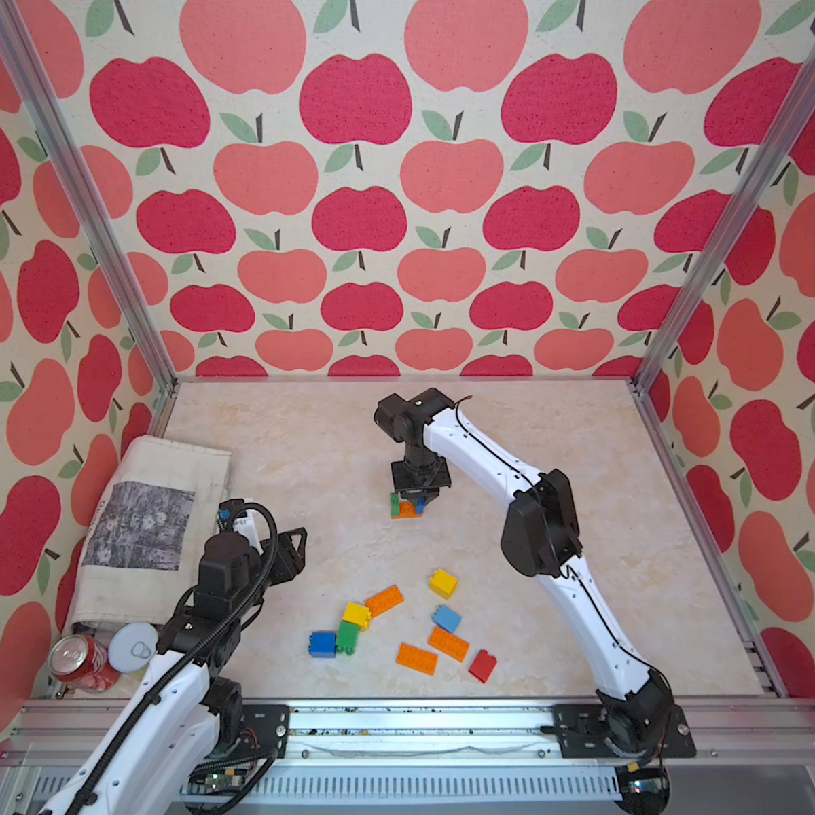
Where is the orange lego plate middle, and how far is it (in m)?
(441, 640), 0.834 m
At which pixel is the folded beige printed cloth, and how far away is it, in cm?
(153, 513), 92.7 cm
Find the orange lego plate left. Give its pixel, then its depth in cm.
(388, 600), 88.0 cm
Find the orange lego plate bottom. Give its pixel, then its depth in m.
(418, 661), 0.812 m
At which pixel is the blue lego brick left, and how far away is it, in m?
(321, 644), 0.814 m
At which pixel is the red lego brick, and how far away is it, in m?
(483, 665), 0.806 m
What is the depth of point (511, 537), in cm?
65.4
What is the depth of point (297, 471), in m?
1.065
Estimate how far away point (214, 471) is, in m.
1.008
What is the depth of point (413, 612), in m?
0.872
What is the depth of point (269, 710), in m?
0.769
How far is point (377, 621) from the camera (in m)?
0.858
